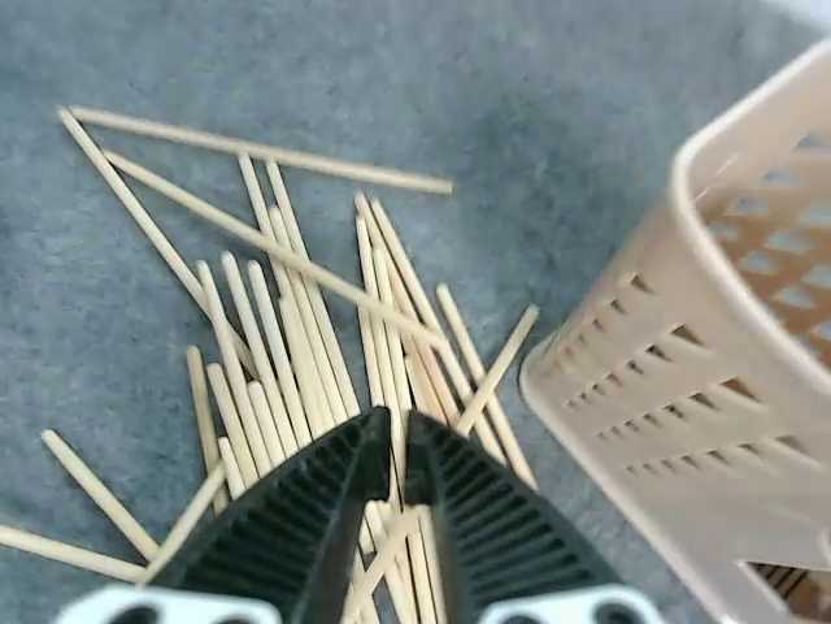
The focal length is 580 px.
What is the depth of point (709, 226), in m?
0.20
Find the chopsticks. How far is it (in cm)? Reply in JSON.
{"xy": [261, 152], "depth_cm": 28.6}
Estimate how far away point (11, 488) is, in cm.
22.7
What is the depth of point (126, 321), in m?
0.26
